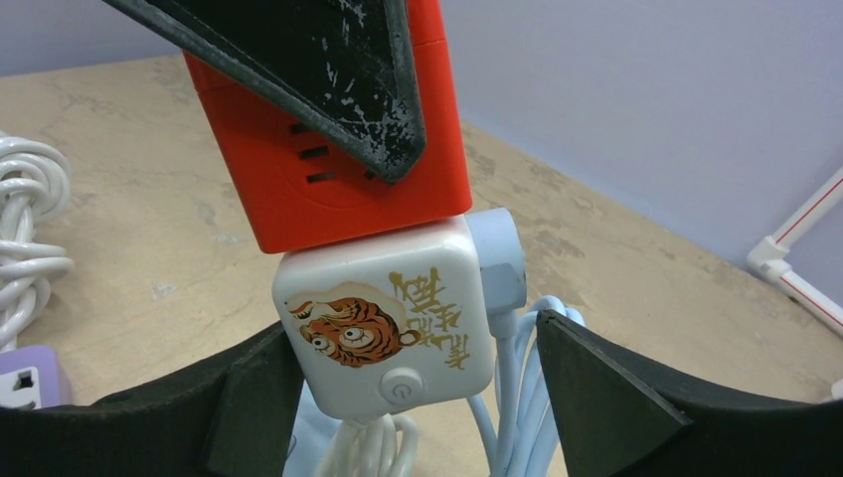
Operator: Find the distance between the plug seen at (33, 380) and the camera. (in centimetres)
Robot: 22.0
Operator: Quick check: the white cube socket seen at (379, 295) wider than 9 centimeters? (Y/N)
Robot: N
